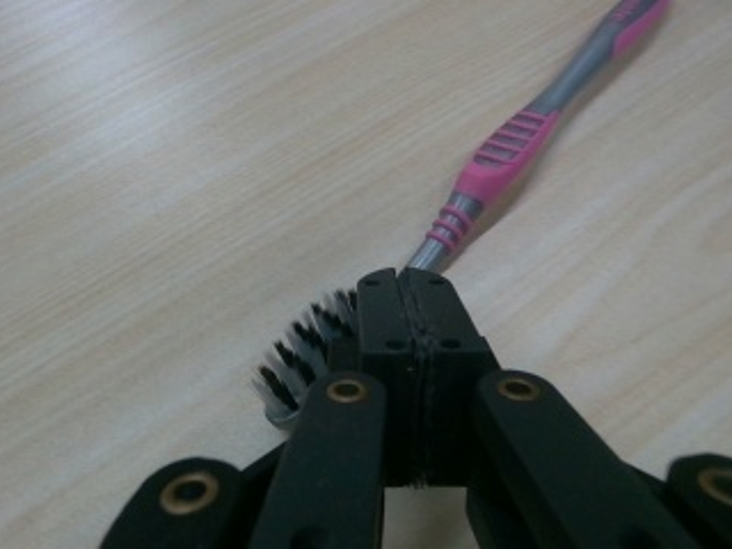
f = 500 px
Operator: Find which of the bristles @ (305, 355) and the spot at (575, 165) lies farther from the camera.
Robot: the spot at (575, 165)
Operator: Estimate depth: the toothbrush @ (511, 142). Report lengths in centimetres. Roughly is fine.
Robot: around 14 centimetres
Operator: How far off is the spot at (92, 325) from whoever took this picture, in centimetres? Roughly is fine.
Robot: around 13 centimetres
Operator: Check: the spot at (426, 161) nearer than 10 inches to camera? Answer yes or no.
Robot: yes
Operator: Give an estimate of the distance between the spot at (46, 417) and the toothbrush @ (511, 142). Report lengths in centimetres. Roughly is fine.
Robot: around 14 centimetres
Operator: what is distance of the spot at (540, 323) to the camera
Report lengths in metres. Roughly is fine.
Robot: around 0.11 metres
